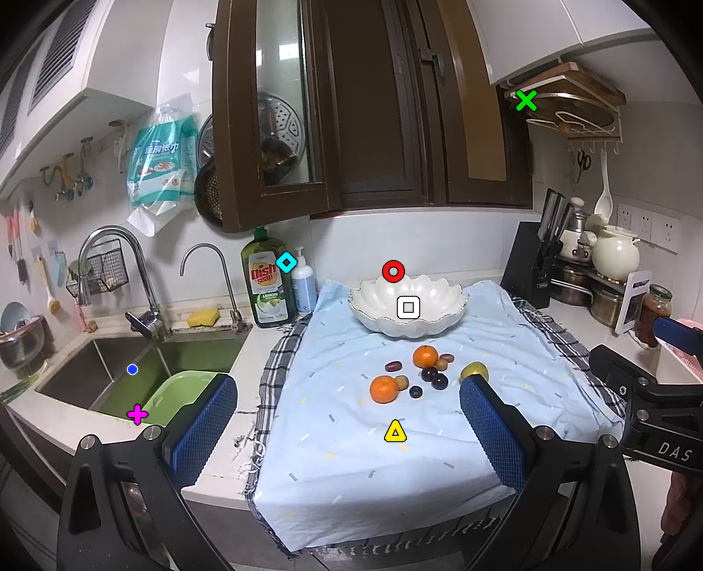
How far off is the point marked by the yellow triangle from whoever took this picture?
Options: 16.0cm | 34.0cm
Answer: 34.0cm
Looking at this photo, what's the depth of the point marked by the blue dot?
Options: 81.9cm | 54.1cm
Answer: 54.1cm
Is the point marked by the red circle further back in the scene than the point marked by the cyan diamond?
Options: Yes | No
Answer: Yes
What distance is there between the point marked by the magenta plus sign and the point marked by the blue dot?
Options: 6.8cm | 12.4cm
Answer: 12.4cm
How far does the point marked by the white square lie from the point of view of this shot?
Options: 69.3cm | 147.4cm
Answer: 69.3cm
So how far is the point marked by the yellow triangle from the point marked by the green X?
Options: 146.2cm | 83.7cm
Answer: 83.7cm
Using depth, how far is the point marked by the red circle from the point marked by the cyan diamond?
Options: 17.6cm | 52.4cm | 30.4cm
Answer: 30.4cm
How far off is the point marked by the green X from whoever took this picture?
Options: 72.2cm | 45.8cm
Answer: 45.8cm
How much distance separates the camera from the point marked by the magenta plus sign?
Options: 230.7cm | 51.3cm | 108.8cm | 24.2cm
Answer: 51.3cm
